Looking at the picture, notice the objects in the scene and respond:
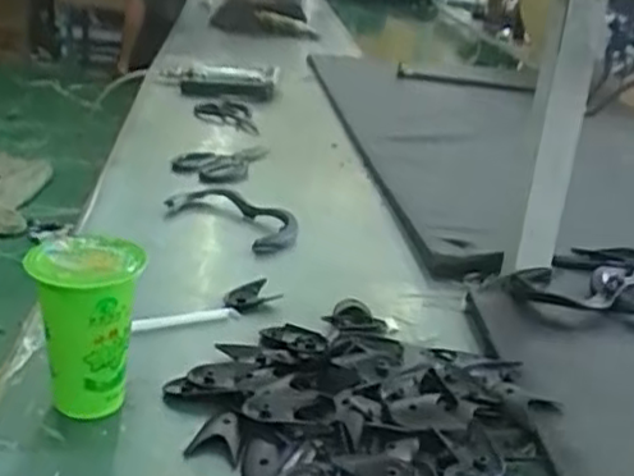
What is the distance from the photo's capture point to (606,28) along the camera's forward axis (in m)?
0.839

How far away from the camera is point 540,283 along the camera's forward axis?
0.891 m

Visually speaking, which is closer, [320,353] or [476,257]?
[320,353]

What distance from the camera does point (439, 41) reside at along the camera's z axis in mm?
2292

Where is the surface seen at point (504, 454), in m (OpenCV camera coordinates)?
(0.149, 0.173, 0.646)

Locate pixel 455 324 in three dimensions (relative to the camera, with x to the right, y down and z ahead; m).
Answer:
(0.140, 0.087, 0.817)

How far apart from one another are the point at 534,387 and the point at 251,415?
25.4 centimetres

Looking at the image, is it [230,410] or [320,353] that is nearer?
[230,410]

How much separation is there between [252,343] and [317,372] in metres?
0.080

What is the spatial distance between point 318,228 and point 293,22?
1.048 m

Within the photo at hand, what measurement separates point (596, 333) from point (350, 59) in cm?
109.0

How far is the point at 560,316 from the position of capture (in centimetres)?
82.3

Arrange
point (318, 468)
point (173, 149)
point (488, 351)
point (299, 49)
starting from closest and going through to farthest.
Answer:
point (318, 468)
point (488, 351)
point (173, 149)
point (299, 49)

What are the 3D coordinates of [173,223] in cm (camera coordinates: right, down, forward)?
(-17.7, -1.8, 99.2)

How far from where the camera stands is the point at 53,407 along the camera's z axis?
627mm

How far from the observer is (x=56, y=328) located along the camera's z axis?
22.87 inches

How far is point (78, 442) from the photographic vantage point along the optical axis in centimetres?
60.9

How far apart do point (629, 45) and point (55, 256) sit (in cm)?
58.6

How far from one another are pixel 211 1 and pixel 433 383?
168.1 centimetres

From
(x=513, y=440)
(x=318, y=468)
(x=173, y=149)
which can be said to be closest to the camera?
(x=318, y=468)

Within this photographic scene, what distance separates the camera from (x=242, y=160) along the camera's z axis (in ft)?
3.852

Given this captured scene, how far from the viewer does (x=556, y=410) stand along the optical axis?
679 mm

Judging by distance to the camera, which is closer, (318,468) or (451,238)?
(318,468)
